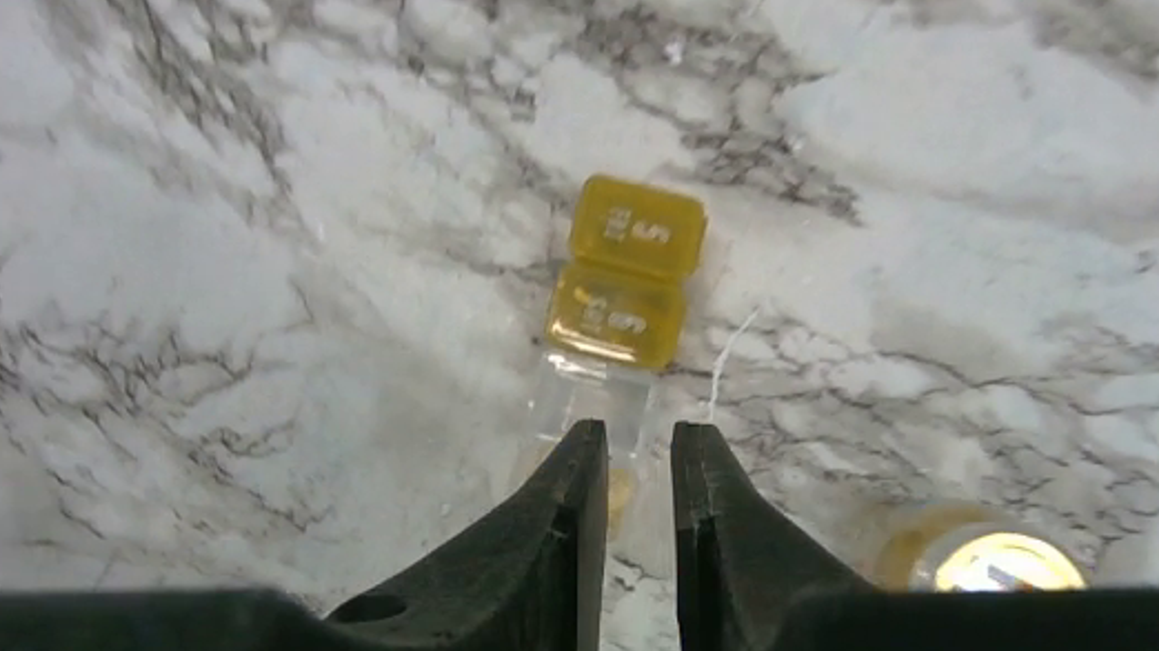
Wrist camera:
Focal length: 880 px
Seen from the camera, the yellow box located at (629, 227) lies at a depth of 27.9 centimeters.
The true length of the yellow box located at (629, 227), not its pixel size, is 4.0 centimeters.
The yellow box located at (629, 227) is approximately 2.8 centimeters in width.
